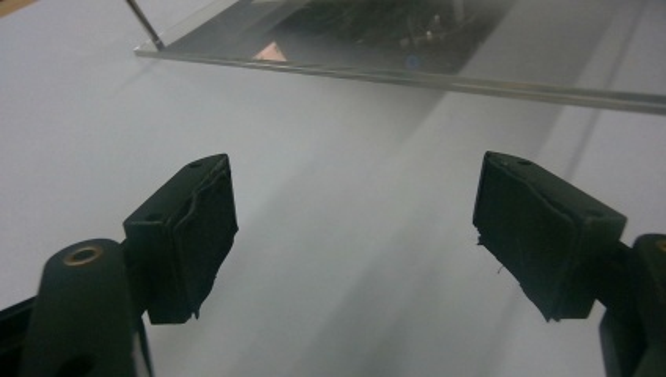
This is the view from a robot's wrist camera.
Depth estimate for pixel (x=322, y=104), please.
20.9 cm
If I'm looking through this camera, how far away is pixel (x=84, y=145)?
20.3 cm
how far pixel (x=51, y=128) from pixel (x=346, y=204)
19.7 cm
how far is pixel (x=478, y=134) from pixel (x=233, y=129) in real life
14.0 cm
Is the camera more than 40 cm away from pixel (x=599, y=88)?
no
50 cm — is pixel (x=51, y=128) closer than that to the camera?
yes
